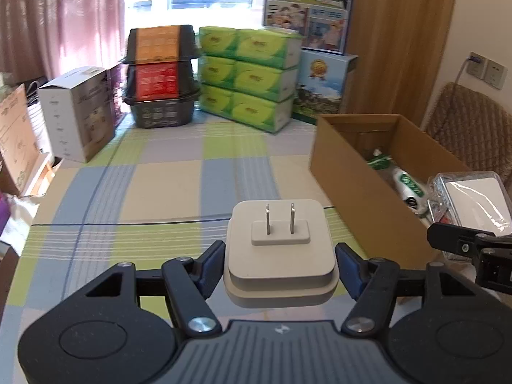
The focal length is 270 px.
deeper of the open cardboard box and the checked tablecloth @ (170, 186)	the checked tablecloth
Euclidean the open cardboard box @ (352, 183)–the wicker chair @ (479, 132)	65 cm
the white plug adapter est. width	5 cm
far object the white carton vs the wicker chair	the wicker chair
